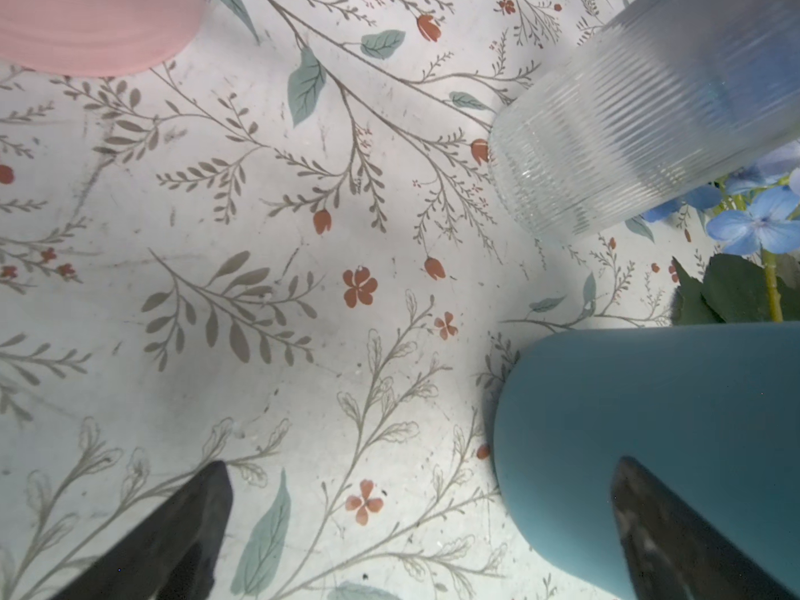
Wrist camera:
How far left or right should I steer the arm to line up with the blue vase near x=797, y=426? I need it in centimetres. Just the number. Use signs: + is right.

9.0

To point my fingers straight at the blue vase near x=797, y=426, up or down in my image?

up

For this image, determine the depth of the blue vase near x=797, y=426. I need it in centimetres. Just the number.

9.0

